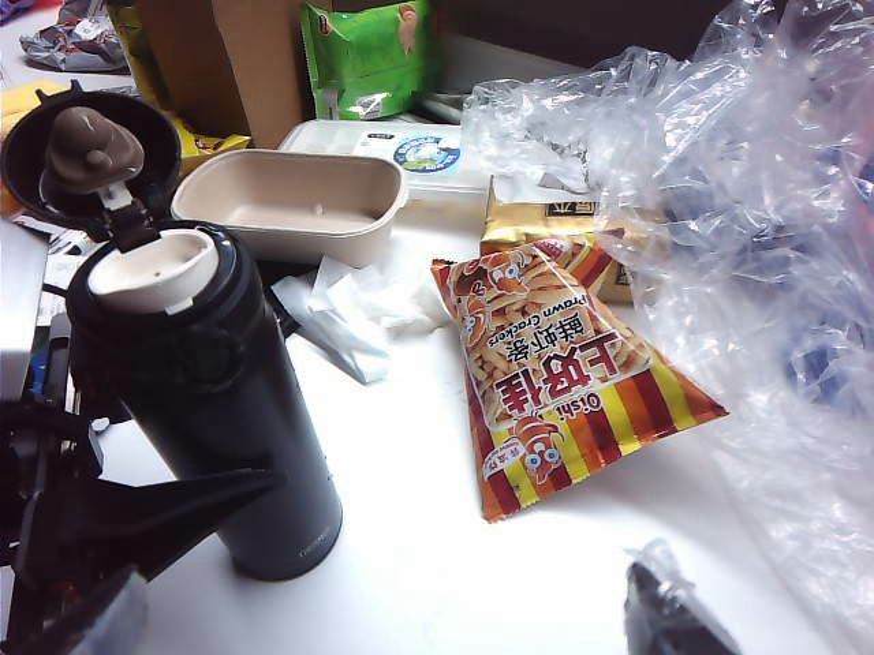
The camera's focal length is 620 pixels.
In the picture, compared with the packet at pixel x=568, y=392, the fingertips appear lower.
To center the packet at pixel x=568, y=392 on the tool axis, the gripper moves 7.6cm to the right and 13.9cm down.
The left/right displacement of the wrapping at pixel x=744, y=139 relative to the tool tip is 16.2cm to the right.
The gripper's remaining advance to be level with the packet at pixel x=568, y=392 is 22.5cm.
